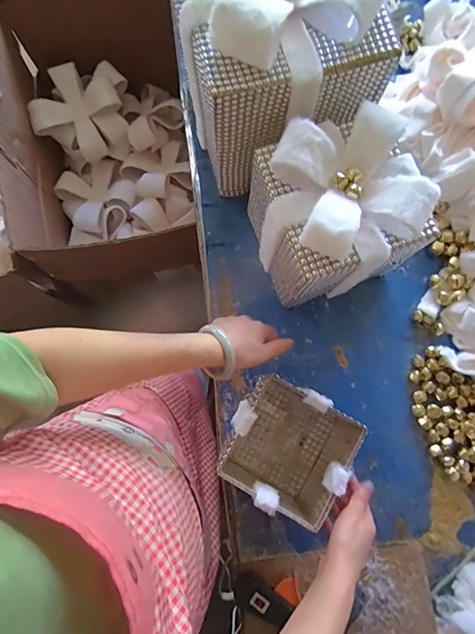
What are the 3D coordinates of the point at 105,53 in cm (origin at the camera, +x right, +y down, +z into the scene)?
(-44.4, -88.7, 130.7)

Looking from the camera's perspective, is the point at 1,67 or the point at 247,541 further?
the point at 1,67

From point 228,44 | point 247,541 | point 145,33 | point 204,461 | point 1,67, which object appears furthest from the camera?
point 145,33

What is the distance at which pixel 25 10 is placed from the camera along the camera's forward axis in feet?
3.641

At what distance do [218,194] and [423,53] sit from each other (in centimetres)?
52.1

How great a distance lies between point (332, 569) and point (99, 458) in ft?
0.986

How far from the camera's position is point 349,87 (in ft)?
1.860

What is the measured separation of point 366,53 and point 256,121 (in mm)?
171

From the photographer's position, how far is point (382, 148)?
53.5 cm

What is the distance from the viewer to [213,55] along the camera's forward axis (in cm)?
53.0

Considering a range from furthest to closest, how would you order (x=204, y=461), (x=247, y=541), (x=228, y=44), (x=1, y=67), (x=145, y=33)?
(x=145, y=33), (x=1, y=67), (x=204, y=461), (x=247, y=541), (x=228, y=44)

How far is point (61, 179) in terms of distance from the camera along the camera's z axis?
133.4 centimetres

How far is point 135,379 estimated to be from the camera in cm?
43.8

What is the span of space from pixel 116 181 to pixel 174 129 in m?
0.306

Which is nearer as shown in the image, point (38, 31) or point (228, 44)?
point (228, 44)

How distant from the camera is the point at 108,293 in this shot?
1.261m

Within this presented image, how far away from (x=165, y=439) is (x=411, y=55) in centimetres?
94.7

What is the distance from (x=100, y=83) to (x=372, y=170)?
3.383 feet

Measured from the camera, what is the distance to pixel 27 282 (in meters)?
1.072

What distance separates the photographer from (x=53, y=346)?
1.244ft

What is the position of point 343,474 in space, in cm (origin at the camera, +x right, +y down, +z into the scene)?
(14.5, 21.4, 52.9)

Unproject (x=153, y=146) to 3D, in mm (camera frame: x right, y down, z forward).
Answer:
(-290, -590, 1340)

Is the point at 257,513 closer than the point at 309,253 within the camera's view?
No
